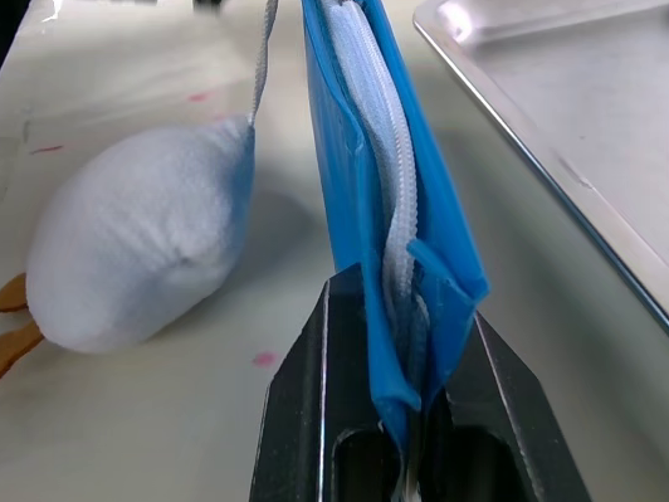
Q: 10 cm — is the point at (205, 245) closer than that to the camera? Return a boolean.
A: False
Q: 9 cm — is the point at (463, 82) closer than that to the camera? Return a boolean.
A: False
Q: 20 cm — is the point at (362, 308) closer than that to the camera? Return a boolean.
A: True
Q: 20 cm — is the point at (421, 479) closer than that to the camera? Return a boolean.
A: True
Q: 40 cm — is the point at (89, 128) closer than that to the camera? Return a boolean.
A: True
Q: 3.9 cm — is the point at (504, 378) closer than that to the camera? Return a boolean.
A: False
